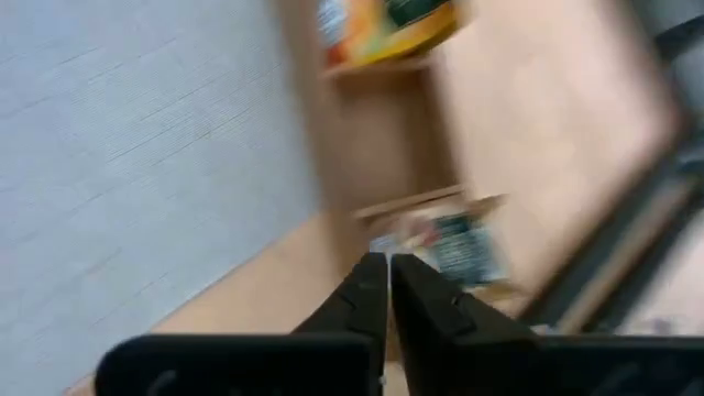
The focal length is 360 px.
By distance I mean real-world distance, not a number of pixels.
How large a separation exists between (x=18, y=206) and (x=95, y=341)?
0.077 metres

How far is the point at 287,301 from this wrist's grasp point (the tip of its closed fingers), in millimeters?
127

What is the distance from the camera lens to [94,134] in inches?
7.30

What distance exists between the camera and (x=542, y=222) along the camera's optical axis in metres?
0.289

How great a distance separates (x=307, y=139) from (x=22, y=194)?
0.487 ft

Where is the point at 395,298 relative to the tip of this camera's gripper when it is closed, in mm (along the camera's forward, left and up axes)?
(-15, -1, -8)

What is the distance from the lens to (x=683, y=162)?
1.080 ft

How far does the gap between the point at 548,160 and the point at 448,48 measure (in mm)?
125

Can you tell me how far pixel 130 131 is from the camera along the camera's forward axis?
0.191 m

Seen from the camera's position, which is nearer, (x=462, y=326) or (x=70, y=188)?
(x=462, y=326)

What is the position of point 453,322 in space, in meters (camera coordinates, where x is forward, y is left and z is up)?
(0.062, -0.018, -0.022)

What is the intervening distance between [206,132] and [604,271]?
1.051 feet

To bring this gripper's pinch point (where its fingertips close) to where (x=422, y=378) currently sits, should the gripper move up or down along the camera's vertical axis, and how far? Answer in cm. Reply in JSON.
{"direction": "down", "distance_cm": 1.9}

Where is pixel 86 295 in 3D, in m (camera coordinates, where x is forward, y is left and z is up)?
(0.182, 0.137, -0.049)

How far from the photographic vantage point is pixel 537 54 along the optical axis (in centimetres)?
29.6

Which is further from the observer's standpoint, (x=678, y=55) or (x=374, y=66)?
(x=678, y=55)

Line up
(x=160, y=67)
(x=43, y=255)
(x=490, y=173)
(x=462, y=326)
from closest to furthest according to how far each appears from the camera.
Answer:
(x=462, y=326) → (x=43, y=255) → (x=160, y=67) → (x=490, y=173)

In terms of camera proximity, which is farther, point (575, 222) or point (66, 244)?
point (575, 222)

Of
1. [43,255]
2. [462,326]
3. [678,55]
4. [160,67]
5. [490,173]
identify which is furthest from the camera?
[678,55]

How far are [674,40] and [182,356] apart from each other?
17.83 inches

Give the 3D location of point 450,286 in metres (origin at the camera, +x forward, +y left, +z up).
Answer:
(0.078, -0.021, -0.019)

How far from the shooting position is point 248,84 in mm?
214

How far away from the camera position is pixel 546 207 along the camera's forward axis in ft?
0.957

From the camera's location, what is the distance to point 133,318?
18.8 centimetres

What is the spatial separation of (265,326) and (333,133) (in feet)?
0.413

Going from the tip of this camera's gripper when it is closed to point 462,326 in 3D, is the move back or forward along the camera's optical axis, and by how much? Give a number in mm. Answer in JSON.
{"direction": "back", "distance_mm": 48}

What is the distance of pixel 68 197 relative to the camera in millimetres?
181
